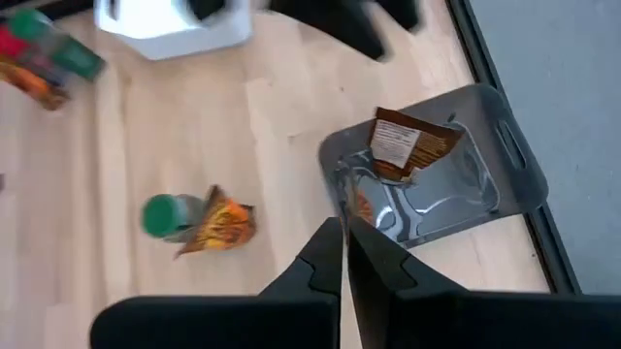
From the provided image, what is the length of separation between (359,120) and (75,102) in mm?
445

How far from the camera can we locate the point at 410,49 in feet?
1.398

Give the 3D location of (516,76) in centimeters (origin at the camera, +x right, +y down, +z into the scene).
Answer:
(82.0, -39.6, 124.6)

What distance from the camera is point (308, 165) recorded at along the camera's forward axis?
413 millimetres

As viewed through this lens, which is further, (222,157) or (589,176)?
(589,176)

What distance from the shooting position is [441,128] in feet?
0.939

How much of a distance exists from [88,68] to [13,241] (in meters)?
0.278

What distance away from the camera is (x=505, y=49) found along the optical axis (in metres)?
1.276

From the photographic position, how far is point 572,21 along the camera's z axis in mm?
1260

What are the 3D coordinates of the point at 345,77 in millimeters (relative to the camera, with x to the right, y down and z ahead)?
(47, -135, 432)

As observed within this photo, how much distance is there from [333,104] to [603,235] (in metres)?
1.220

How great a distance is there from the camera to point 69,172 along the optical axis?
465 millimetres

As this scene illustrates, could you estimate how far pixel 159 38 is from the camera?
1.379 feet

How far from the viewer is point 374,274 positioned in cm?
6.8

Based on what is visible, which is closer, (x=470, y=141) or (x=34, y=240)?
(x=470, y=141)

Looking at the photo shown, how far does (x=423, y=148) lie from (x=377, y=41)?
0.506 feet

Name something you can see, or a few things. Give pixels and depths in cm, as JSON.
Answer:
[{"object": "brown-orange packet", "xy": [408, 143], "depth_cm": 31.3}]

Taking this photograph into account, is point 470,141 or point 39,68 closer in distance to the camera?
point 470,141
